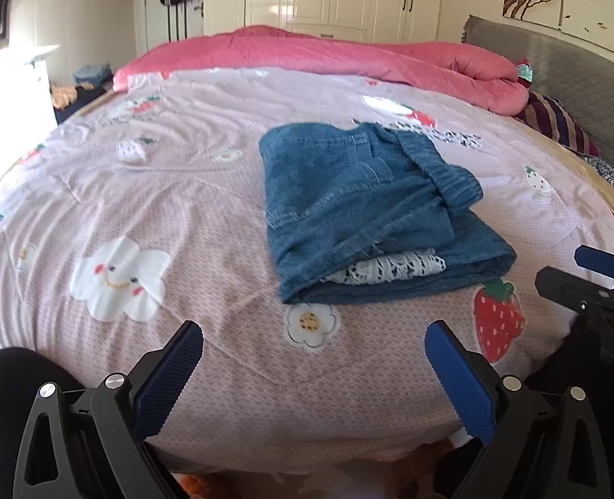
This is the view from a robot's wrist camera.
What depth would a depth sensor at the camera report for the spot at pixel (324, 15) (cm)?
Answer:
193.3 cm
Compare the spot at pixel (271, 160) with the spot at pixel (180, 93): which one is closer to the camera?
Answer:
The spot at pixel (271, 160)
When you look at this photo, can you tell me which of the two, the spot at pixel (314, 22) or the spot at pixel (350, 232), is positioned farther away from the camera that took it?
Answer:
The spot at pixel (314, 22)
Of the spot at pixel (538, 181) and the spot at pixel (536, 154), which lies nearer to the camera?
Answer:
The spot at pixel (538, 181)
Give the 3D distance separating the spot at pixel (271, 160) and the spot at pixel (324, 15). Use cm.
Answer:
276.3 cm
